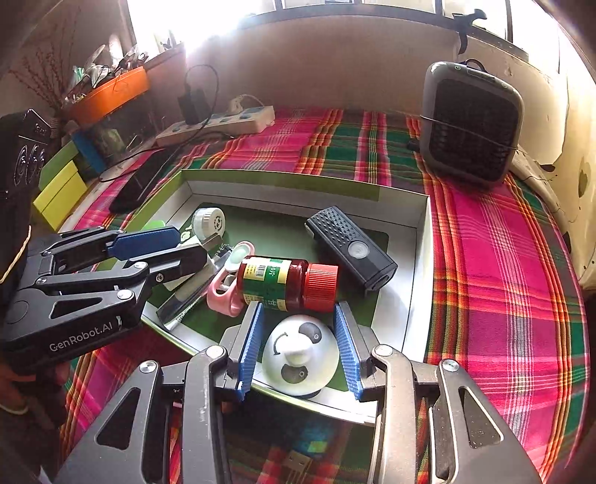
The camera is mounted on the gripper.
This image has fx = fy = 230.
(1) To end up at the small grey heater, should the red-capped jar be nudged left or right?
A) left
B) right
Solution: B)
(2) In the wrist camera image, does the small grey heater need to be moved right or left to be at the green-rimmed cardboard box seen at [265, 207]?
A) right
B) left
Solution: B)
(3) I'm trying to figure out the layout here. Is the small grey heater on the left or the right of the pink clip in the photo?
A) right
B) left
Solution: A)
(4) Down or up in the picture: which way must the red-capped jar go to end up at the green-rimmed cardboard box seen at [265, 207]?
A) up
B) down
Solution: A)
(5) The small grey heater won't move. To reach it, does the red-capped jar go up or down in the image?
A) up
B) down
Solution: A)
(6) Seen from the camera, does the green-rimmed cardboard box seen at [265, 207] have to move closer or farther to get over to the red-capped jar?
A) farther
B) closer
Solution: B)
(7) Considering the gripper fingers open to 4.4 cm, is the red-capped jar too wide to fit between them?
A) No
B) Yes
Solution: A)
